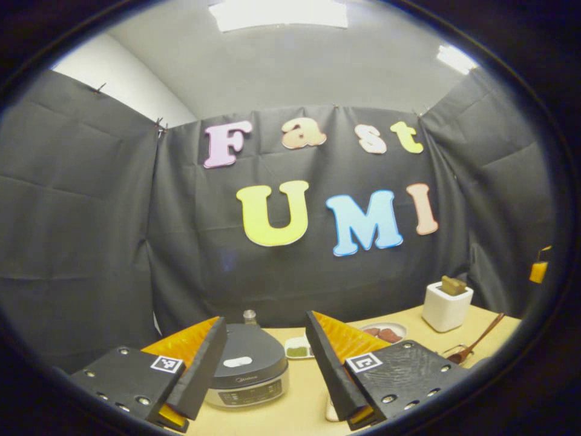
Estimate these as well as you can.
Weighing pixel (370,104) against pixel (395,210) for camera distance, the nearer is pixel (395,210).
Of pixel (244,138) and pixel (422,214), the lower depth value goes to pixel (422,214).
The range from the camera to pixel (260,128) is 1.045 meters.
The distance between the lens and pixel (186,233) is 0.871 meters.
Pixel (414,168) appears at a camera distance of 0.936 meters.
Straight-line distance, pixel (422,214) to pixel (395,210): 0.176 meters.
